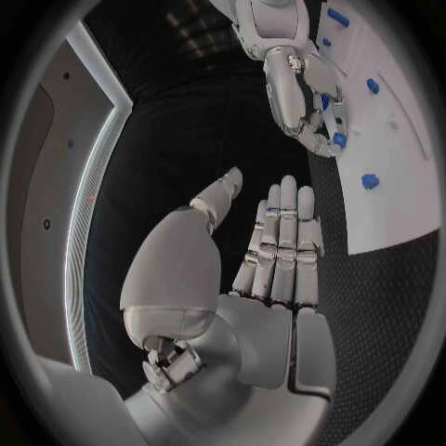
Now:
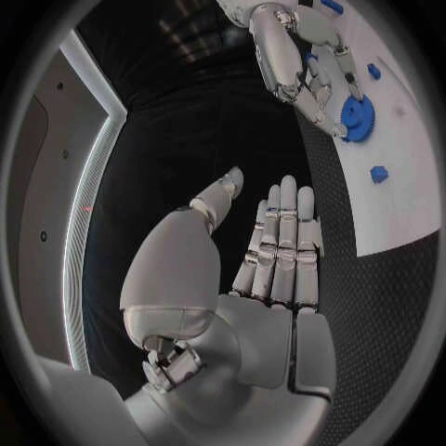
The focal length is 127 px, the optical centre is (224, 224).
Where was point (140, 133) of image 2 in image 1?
[145, 125]
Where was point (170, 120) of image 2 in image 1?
[175, 114]
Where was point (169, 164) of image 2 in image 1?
[174, 158]
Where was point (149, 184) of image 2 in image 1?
[153, 176]
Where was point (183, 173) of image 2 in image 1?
[187, 167]
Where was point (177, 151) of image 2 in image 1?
[181, 145]
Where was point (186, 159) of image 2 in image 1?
[190, 153]
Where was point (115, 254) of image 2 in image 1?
[118, 243]
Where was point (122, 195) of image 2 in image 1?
[126, 186]
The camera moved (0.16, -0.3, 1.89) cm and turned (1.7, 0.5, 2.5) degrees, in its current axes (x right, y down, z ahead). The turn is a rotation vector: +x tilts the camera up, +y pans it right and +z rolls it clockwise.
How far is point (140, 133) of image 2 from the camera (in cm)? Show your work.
In image 1: (145, 125)
Lens distortion: too large to triangulate
Estimated depth ≈ 90.8 cm
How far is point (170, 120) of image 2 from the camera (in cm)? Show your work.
In image 1: (175, 114)
Lens distortion: too large to triangulate
Estimated depth ≈ 88.3 cm
